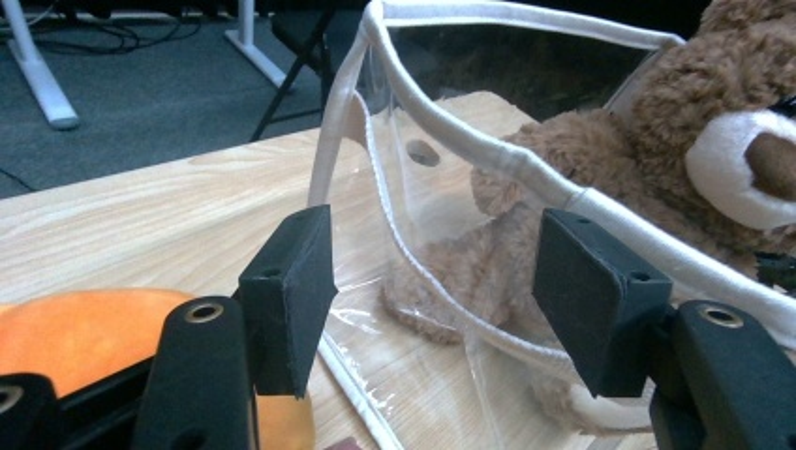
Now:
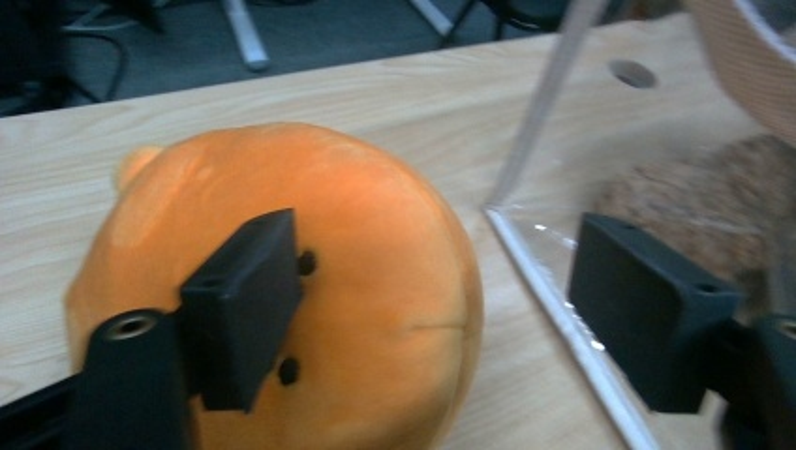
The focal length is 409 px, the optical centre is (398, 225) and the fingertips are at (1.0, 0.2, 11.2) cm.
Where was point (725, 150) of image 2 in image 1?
[469, 234]
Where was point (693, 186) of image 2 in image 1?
[448, 268]
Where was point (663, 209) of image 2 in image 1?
[429, 289]
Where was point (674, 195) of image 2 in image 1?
[436, 277]
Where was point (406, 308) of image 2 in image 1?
out of view
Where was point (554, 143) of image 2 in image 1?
[355, 228]
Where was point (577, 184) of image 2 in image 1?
[375, 265]
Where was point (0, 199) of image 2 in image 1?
out of view
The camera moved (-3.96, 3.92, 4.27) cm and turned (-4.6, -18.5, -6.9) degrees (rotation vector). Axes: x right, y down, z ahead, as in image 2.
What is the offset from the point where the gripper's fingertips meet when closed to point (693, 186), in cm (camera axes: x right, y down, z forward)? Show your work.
Same point in image 1: (448, 268)
Lens distortion: small
Corrected for the turn = (448, 268) rotated by (4.6, 18.5, 6.9) degrees = (587, 252)
Shift in x = 587 − 693 = -106 px
Pixels from centre = 587 − 398 = 189 px
Depth = (focal length × move right − pixels from centre × move ahead) / shift = (409 × (-3.96) − 189 × 4.27) / (-106) = (-1619.64 − 807.03) / (-106) = -2426.67 / (-106) = 22.9 cm
Right of the camera ≈ 16.7 cm
Down from the camera ≈ -2.2 cm
Offset = (right, down, depth) − fingertips = (16.7, -2.2, 22.9) − (1.0, 0.2, 11.2) = (15.7, -2.4, 11.7) cm
Between the fingers? no
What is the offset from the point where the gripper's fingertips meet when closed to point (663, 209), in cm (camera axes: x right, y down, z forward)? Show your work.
Same point in image 1: (429, 289)
Lens distortion: small
Corrected for the turn = (429, 289) rotated by (4.6, 18.5, 6.9) degrees = (562, 271)
Shift in x = 562 − 663 = -101 px
Pixels from centre = 562 − 398 = 164 px
Depth = (focal length × move right − pixels from centre × move ahead) / shift = (409 × (-3.96) − 164 × 4.27) / (-101) = (-1619.64 − 700.28) / (-101) = -2319.92 / (-101) = 23.0 cm
Right of the camera ≈ 15.1 cm
Down from the camera ≈ -0.9 cm
Offset = (right, down, depth) − fingertips = (15.1, -0.9, 23.0) − (1.0, 0.2, 11.2) = (14.1, -1.1, 11.8) cm
Between the fingers? no
